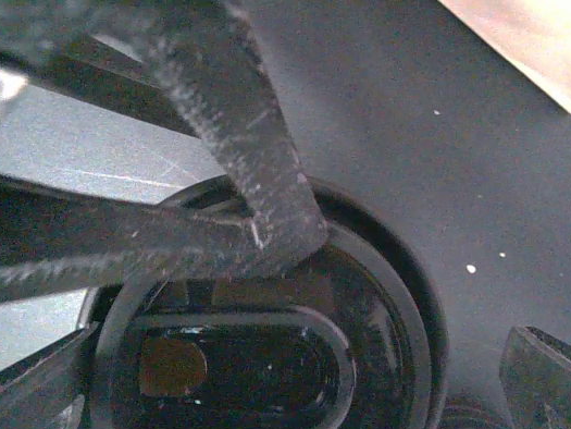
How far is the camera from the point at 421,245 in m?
0.21

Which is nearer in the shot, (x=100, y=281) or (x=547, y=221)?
(x=100, y=281)

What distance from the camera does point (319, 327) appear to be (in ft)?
0.30

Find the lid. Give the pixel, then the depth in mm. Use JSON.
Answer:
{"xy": [277, 365], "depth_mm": 97}

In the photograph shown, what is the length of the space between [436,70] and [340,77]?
0.05 metres

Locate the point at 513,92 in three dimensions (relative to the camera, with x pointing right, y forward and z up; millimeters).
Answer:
(115, 208, 61)

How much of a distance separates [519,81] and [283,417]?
0.650 feet

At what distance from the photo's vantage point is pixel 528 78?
20.8 cm

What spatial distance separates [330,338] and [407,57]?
165mm

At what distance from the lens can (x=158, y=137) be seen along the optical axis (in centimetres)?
21.0

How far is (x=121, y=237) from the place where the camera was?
2.50 inches

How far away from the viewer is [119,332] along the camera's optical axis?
0.288ft

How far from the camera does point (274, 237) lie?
7.5 cm

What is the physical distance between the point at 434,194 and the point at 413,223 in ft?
0.06

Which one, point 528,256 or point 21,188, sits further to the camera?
point 528,256

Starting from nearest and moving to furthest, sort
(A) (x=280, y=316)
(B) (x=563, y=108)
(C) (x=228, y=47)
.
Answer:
(C) (x=228, y=47) → (A) (x=280, y=316) → (B) (x=563, y=108)

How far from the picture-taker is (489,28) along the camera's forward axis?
7.75 inches

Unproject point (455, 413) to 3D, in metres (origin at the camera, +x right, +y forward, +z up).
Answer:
(0.081, 0.203, -0.095)
